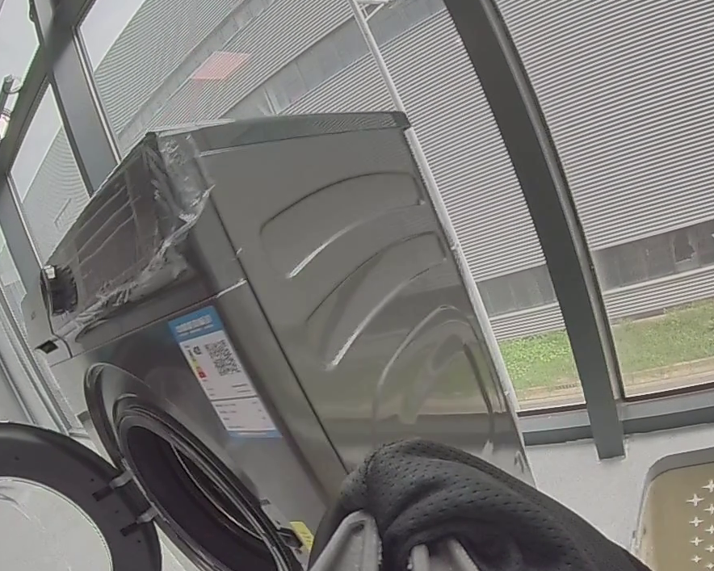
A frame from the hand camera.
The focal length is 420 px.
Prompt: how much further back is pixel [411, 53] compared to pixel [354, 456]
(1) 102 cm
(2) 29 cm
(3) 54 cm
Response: 3

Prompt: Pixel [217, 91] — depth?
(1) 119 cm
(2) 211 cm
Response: 1

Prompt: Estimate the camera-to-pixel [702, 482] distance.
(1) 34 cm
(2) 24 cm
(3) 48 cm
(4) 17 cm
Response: 1

